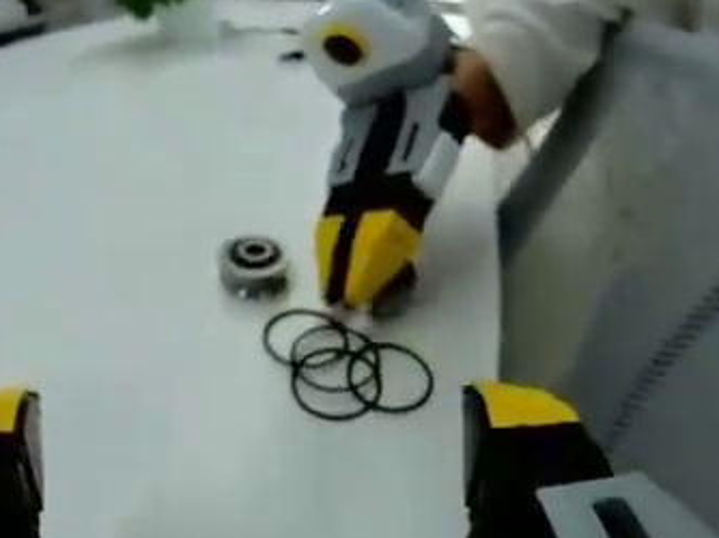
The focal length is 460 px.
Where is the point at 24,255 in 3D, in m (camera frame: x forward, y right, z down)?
(0.247, -0.219, -0.001)

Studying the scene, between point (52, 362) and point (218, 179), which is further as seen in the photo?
point (218, 179)

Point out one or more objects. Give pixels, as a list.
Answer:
- grey mesh chair (711, 233)
- rings (349, 366)

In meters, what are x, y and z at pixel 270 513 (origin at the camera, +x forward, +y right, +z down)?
(0.160, -0.028, 0.097)

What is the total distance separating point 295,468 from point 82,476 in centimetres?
8.7

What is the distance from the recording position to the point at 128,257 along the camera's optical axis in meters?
0.266

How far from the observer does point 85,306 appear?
224 millimetres

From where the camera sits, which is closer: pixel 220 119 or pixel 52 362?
pixel 52 362

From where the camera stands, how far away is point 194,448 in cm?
17.5

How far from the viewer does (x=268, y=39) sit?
901 mm

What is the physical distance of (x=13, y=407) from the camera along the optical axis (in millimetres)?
81

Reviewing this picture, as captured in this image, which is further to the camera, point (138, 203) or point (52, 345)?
point (138, 203)

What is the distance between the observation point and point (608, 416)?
20.8 cm

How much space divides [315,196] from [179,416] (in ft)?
0.708

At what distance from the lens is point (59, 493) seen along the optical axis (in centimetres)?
14.0

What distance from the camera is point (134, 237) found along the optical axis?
28.2cm

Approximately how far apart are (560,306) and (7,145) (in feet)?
1.747

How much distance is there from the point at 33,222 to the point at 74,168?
0.315 ft
